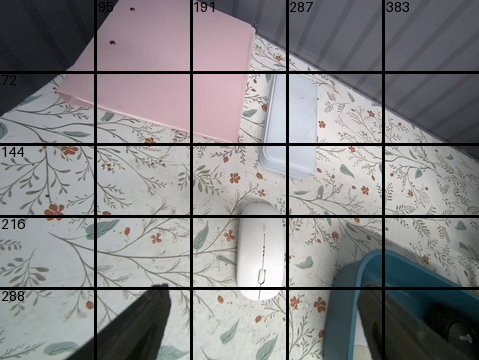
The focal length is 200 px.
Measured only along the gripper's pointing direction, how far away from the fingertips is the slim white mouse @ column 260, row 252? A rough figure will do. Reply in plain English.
The forward offset of the slim white mouse @ column 260, row 252 from the gripper's fingertips along the gripper's axis is 12cm.
